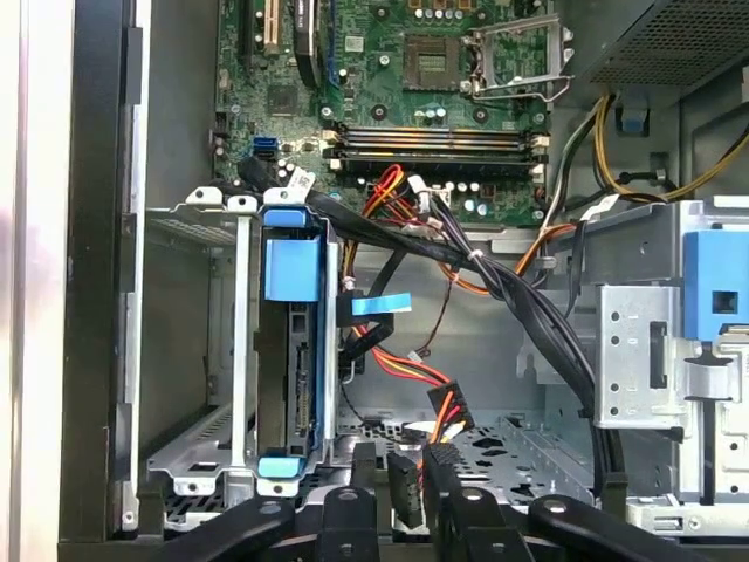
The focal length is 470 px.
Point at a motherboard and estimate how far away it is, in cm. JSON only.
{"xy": [349, 98], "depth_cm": 34.2}
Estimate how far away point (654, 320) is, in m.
0.20
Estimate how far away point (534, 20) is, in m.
0.33
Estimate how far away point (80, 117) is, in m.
0.18
